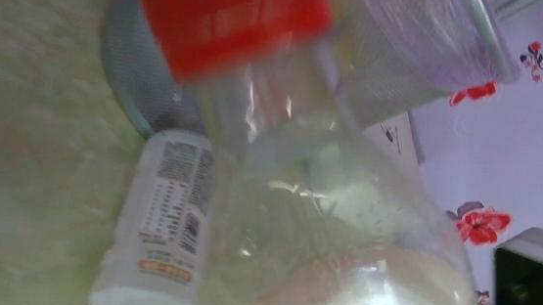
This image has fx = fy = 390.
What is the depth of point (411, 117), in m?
0.804
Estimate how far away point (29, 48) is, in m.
0.284
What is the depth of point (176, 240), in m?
0.256
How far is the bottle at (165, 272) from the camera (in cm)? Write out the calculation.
True size ≈ 6.3 cm
Edges: (108, 252), (199, 285)
Apparent size = √((199 − 108)² + (285 − 252)²) = 97 px
Distance from the camera = focal length × true size ÷ apparent size = 390 × 6.3 ÷ 97 = 25.3 cm
